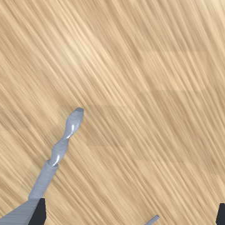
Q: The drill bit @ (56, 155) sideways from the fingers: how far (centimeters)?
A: 5.3 centimeters to the left
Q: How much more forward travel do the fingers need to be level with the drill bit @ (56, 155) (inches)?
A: 3.1 inches
